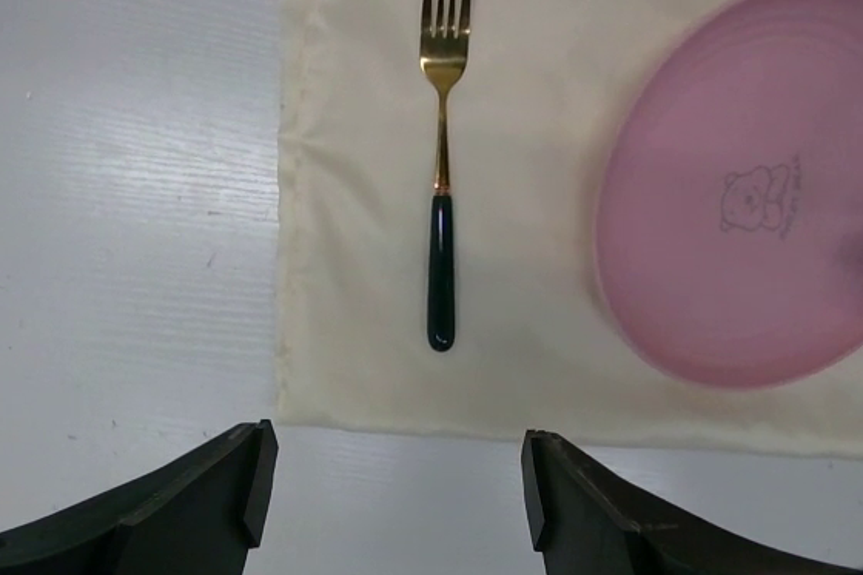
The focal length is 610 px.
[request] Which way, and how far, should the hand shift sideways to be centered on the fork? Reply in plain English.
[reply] The side offset from the fingertips to the fork works out to 0.016 meters right.
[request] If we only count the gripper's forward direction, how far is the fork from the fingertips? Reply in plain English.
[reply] The forward offset of the fork from the gripper's fingertips along the approach axis is 0.231 meters.
